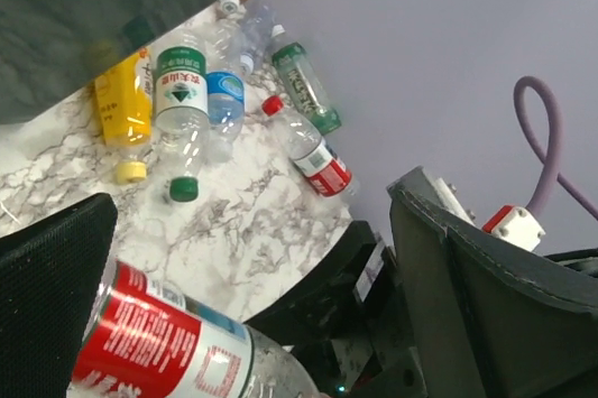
1. how much further does the gripper need to advance to be level with the yellow bottle at x=122, y=85
Use centimeters. Number only.
29.2
2. Looking at the image, does the yellow bottle at x=122, y=85 sit to the right of the end effector?
No
